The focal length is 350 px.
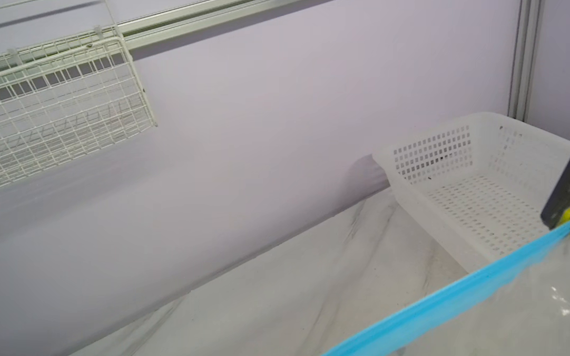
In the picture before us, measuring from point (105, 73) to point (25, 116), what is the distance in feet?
0.343

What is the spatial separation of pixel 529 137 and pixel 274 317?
1.681ft

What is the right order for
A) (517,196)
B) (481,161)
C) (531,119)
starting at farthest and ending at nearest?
(531,119), (481,161), (517,196)

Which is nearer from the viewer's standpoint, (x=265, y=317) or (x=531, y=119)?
(x=265, y=317)

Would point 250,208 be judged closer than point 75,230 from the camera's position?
No

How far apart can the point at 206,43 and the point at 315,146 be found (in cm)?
25.4

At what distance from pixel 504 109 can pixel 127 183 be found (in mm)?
858

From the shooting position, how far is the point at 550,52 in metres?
0.768

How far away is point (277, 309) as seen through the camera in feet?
1.777

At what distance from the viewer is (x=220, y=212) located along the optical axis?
62.2 cm

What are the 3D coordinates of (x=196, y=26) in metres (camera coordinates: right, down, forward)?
(-0.116, -0.186, 0.474)

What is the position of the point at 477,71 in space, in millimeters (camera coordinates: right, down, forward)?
(419, -217, 779)

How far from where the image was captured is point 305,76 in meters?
0.598

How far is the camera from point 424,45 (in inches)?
27.04

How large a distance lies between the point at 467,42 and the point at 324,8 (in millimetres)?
356

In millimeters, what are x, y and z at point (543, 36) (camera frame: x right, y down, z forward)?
(557, -285, 768)

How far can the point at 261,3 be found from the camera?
503mm

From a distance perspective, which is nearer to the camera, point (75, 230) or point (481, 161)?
point (75, 230)

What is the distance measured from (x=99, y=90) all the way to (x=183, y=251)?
0.281 meters

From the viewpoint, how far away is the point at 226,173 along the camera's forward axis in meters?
0.600

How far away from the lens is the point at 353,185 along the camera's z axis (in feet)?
2.409

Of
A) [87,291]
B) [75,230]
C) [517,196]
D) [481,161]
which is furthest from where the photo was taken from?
[481,161]

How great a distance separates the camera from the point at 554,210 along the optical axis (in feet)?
0.460
